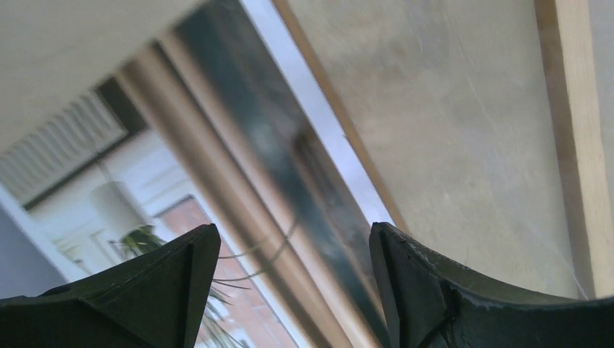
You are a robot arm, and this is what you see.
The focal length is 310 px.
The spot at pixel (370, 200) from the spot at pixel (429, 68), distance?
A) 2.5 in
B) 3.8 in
B)
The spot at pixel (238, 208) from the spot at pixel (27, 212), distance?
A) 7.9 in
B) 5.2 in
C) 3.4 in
A)
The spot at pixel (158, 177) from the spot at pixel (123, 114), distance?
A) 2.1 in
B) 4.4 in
A)
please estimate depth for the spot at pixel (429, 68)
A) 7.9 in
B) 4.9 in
A)
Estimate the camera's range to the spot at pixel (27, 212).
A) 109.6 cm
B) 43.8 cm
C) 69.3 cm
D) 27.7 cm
D)
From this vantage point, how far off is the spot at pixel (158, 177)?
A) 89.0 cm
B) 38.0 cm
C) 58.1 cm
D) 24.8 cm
D)
